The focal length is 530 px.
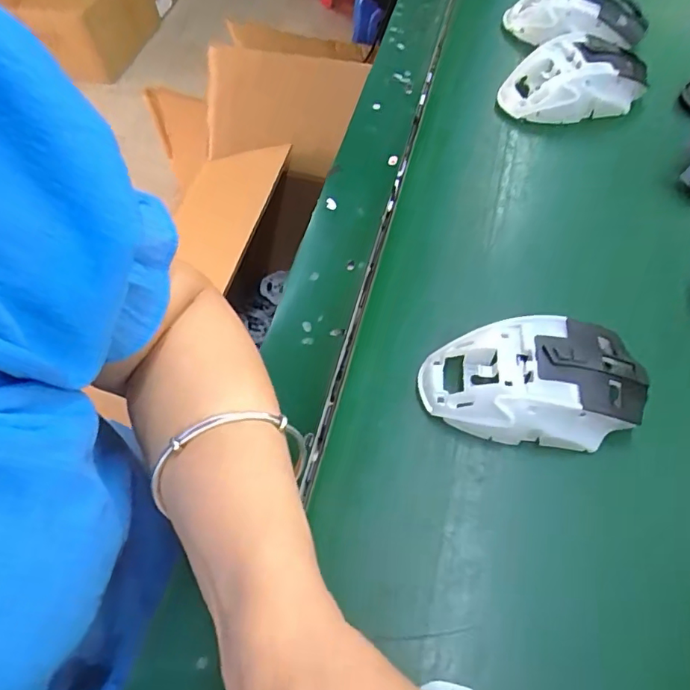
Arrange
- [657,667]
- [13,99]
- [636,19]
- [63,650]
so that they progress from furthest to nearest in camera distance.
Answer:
1. [636,19]
2. [657,667]
3. [63,650]
4. [13,99]

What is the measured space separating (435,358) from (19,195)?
0.693 feet

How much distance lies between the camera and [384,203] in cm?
37.9

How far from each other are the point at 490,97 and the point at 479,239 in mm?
136

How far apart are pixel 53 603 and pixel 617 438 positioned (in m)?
0.269

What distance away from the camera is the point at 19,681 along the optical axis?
0.173 meters

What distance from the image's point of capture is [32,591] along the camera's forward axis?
173 mm

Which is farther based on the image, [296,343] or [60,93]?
[296,343]

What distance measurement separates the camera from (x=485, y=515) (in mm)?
268

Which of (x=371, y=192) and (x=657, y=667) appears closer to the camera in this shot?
(x=657, y=667)

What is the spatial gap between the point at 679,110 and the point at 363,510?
0.400 metres

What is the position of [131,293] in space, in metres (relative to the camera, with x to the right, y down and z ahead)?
(-0.094, -0.023, 0.233)

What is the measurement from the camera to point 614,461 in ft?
0.916

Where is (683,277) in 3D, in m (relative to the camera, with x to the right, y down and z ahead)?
(0.216, -0.043, 0.338)

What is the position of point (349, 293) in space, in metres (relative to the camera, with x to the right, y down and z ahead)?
(0.003, -0.033, 0.339)

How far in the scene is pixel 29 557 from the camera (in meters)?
0.171

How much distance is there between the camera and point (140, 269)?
0.783 feet

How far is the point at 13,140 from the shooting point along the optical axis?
6.72 inches

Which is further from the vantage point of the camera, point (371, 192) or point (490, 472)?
point (371, 192)

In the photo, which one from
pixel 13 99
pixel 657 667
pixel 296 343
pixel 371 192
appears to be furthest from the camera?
pixel 371 192

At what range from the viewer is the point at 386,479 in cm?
28.7

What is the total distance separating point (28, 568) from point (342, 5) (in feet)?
5.657

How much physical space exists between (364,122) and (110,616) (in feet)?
1.220
